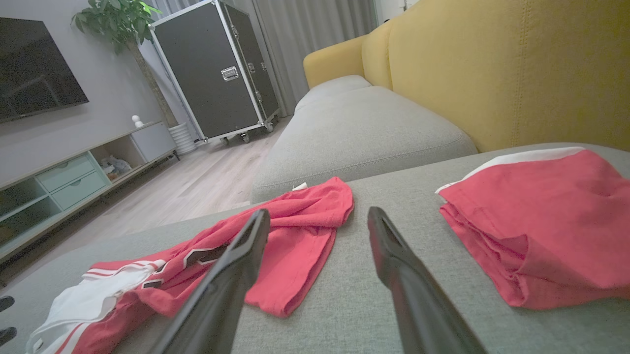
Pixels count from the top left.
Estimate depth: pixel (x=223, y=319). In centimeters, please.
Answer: About 6.4 cm.
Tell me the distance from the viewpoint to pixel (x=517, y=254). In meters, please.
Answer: Maybe 0.158 m.
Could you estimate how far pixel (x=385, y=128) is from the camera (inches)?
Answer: Approximately 24.3 in.
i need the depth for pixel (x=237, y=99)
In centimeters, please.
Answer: Maybe 242.2 cm.
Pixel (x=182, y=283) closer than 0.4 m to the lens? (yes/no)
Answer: yes
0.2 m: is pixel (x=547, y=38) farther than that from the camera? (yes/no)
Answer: yes
